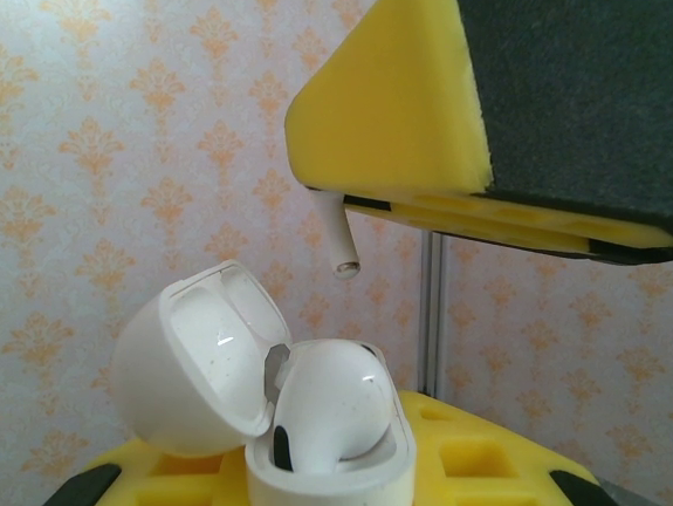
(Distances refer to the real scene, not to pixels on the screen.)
Between the spot at [301, 225] and the spot at [247, 186], the distance is 4.1 inches.
From the viewpoint of this photo, the spot at [247, 186] is 22.7 inches away.
In camera coordinates, the spot at [549, 417] has a depth of 30.1 inches.
Judging by eye, the spot at [617, 470] is 27.6 inches from the camera.
Of the spot at [301, 225] and the spot at [53, 330], the shallower in depth is the spot at [53, 330].
